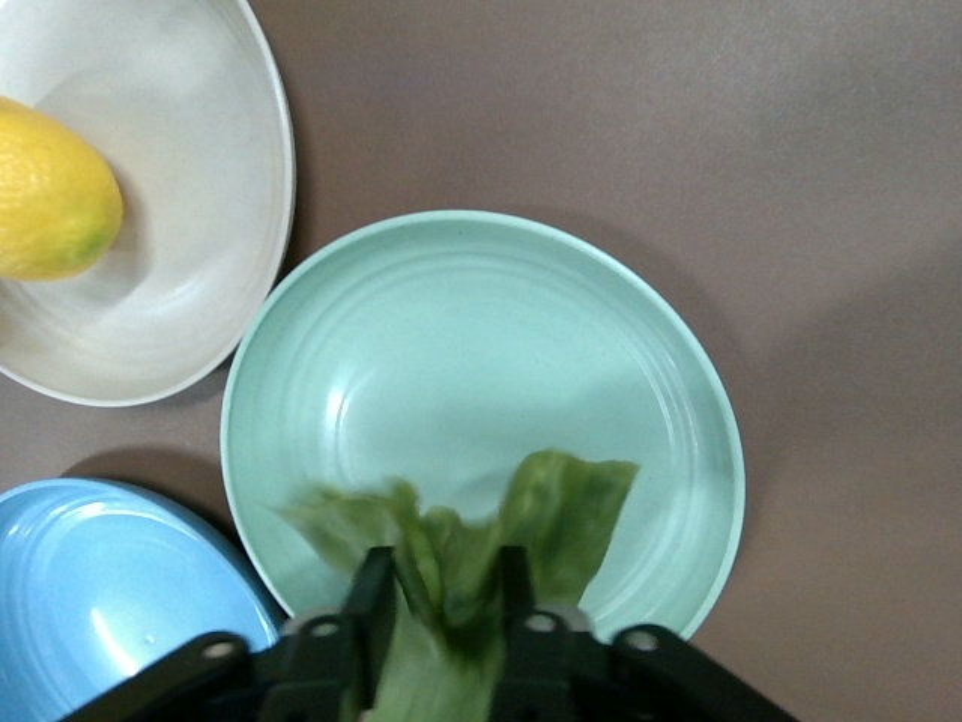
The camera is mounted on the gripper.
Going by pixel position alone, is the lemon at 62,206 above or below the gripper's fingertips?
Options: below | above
above
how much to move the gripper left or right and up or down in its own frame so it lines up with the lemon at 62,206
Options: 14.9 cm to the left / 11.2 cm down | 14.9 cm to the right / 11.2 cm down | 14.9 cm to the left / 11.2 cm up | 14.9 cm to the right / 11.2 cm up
14.9 cm to the left / 11.2 cm up
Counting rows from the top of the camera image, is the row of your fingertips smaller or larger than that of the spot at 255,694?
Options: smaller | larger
smaller
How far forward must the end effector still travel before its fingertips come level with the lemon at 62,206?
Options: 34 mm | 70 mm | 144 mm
70 mm
